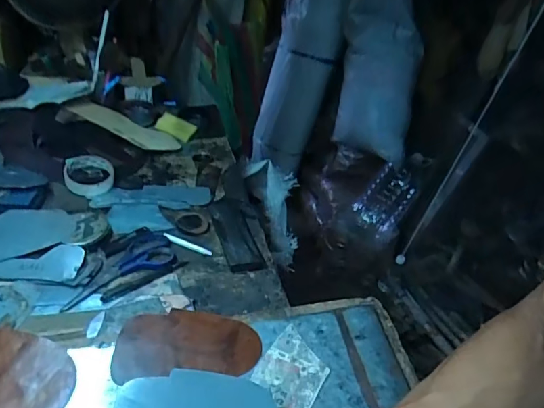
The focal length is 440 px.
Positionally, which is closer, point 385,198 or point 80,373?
point 80,373

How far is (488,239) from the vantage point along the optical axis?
5.592 feet

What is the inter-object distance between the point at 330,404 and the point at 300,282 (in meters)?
1.281

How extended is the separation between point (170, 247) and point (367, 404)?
0.363 m

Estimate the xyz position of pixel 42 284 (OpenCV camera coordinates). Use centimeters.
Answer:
(-31.1, 11.0, 59.4)

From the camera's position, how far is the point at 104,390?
461mm

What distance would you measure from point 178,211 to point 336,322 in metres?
0.361

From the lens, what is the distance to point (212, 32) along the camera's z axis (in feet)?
3.154

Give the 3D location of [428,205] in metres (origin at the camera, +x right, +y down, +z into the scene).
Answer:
(0.632, 0.007, 1.769)

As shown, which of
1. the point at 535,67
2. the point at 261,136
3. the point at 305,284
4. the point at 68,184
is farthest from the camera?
the point at 261,136

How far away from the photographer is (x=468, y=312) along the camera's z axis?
5.574 ft

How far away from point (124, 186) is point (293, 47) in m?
1.253

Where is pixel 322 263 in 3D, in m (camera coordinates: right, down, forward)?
(0.206, 0.245, 1.791)

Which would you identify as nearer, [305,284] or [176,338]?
[176,338]

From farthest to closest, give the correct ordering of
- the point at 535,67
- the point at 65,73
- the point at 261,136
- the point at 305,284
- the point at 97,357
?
the point at 261,136
the point at 305,284
the point at 535,67
the point at 65,73
the point at 97,357

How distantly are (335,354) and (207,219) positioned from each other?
0.335 meters

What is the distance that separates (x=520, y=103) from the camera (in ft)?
4.651

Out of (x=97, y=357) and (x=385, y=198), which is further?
(x=385, y=198)

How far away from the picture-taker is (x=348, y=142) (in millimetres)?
1998

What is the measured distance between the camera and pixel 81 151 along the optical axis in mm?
867

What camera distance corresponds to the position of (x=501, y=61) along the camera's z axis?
1.571 m

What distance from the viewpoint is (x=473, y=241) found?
5.715ft

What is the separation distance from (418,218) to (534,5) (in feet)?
2.822
